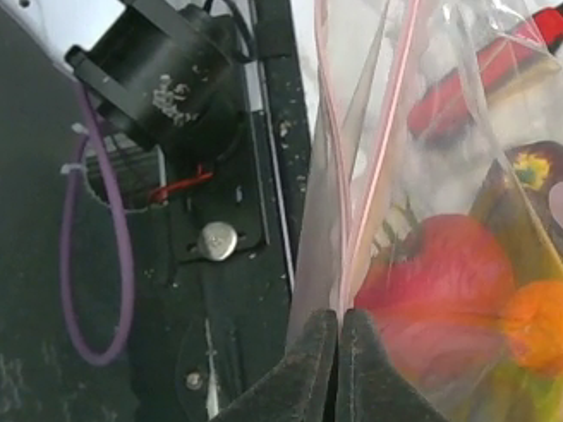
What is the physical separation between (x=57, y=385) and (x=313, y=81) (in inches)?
11.65

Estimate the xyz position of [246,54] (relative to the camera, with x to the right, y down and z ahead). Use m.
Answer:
(-0.027, -0.125, 0.551)

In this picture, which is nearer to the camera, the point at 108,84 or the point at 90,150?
the point at 108,84

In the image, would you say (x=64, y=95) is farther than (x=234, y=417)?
Yes

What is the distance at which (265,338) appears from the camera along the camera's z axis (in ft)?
1.571

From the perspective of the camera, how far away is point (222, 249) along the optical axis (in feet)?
1.639

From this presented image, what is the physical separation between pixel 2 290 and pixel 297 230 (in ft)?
0.776

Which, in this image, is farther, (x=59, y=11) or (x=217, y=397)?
(x=217, y=397)

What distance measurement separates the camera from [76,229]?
1.787ft

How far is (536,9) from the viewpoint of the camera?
49.2 cm

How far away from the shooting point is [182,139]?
48.3 centimetres

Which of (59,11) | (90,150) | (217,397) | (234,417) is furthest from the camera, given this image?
(90,150)

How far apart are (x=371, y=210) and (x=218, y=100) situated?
0.332 metres

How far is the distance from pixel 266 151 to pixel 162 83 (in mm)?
131

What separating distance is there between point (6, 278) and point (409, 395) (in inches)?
20.19

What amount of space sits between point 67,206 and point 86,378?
0.134 metres

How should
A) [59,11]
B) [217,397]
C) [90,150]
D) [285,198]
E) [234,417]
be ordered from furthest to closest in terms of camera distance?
[90,150]
[285,198]
[217,397]
[59,11]
[234,417]

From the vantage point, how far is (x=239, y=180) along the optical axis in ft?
1.685

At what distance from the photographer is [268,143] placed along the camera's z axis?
0.524 metres

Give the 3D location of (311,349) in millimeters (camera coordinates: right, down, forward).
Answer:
(5, 24, 116)

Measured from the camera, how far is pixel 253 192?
508 millimetres

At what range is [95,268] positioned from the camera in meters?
0.531

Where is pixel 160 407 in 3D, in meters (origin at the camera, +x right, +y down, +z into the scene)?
(-0.084, 0.138, 0.484)
